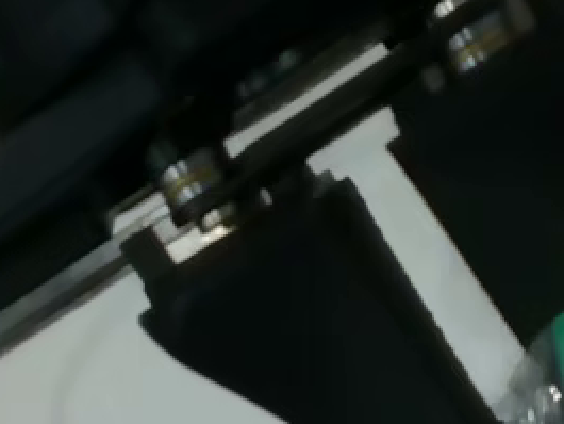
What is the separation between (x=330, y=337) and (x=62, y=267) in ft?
0.108

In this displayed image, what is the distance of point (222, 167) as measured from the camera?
14.2 centimetres

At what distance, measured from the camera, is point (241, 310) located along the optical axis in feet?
0.464

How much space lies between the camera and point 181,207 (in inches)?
5.54

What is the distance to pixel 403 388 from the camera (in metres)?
0.146

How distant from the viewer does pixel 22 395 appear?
13.61 inches

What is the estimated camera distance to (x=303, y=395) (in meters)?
0.146

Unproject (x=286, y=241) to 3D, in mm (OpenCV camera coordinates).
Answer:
(0, 3, 140)

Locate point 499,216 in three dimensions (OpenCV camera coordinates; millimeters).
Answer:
(25, 1, 151)

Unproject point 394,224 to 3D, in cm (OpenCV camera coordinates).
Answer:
(2.7, 0.3, 30.5)

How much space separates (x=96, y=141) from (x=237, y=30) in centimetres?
1.9

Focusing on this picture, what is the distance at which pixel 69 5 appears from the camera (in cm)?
12.8

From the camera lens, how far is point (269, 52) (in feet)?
0.438

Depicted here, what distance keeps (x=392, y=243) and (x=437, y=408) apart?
15.7cm

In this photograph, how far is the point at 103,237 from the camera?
150 mm
